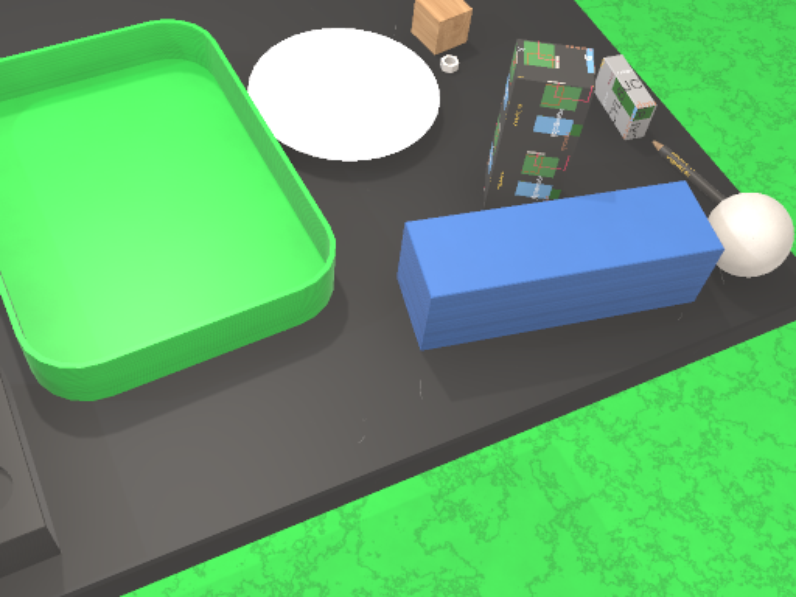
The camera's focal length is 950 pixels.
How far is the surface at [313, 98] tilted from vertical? 90°
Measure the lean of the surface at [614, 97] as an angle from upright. 0°
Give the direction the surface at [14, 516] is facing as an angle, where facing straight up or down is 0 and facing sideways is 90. 0°
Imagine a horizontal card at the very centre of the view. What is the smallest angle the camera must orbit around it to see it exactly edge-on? 54°
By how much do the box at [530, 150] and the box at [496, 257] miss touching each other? 0.03 metres
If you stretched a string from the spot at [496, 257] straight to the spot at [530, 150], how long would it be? 0.09 metres
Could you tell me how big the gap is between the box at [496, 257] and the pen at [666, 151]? 0.06 metres
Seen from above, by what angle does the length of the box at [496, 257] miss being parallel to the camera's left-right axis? 15°
